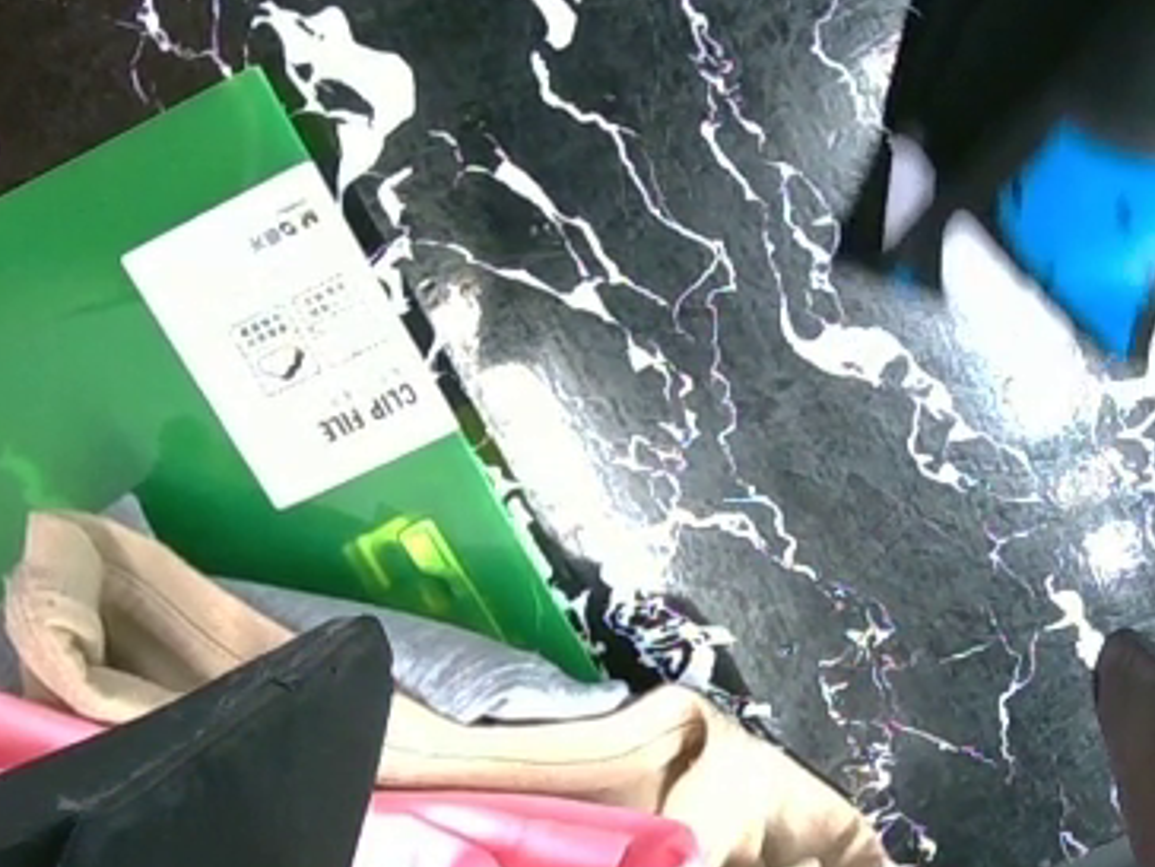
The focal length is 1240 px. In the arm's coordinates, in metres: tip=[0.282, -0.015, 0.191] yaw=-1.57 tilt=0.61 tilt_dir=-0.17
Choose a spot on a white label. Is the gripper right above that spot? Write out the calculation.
White label: at (264, 296)
Where the gripper would land: (672, 394)
Error right in the image ≈ -0.098 m
Error up in the image ≈ 0.027 m
Image right, in the arm's axes = (cos(yaw), sin(yaw)) = (cos(-1.57), sin(-1.57)) = (0.001, -1.000)
Image up, in the arm's axes = (-sin(yaw), cos(yaw)) = (1.000, 0.001)
Move = error right × image right + error up × image up = -0.098 × (0.001, -1.000) + 0.027 × (1.000, 0.001) = (0.027, 0.098) m
Goal = tip + move = (0.282, -0.015) + (0.027, 0.098) = (0.309, 0.083) m
Distance to move = √(0.027² + 0.098²) = 0.102 m
Lined up (within 0.02 m)? 0.102 ≥ 0.02, so no
